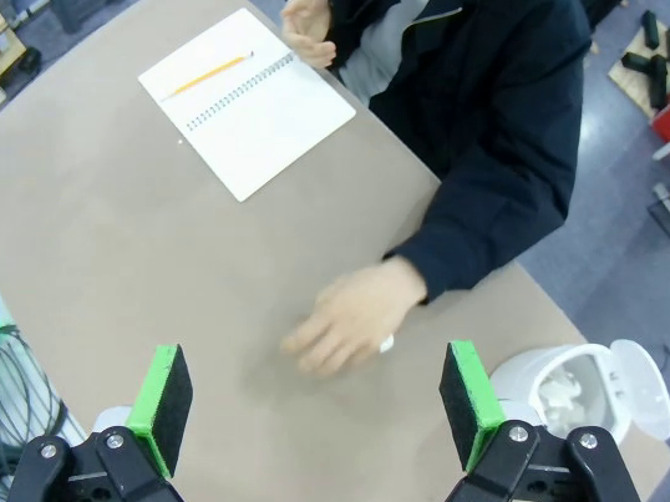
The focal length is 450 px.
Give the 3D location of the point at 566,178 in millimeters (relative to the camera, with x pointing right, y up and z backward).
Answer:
(295, 93, -524)

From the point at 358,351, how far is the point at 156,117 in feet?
1.452

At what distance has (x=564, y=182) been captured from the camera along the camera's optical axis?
20.67 inches

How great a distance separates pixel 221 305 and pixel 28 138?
1.436ft

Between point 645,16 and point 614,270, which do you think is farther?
point 645,16

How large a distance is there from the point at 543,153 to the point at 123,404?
621mm

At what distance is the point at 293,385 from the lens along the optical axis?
541 millimetres

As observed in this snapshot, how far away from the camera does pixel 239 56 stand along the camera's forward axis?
0.646 metres

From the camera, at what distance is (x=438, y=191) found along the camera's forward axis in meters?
0.561

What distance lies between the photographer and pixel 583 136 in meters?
1.689

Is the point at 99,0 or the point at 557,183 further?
the point at 99,0

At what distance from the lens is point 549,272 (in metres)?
1.541

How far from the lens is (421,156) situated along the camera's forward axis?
788 millimetres

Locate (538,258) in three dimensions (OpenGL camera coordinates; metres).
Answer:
(0.746, -0.028, -1.550)

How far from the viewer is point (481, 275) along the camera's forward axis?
0.524m

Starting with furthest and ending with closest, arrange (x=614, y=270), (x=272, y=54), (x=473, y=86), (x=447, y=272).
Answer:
(x=614, y=270), (x=272, y=54), (x=473, y=86), (x=447, y=272)

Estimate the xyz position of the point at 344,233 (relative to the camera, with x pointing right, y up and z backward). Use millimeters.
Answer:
(12, 23, -589)

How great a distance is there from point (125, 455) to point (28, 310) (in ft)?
1.992

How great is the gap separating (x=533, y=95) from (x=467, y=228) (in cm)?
18.8

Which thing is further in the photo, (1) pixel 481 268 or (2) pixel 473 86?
(2) pixel 473 86

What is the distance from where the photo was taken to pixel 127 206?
0.585m

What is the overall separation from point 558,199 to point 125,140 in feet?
2.006

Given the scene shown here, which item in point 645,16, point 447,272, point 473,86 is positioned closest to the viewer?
point 447,272
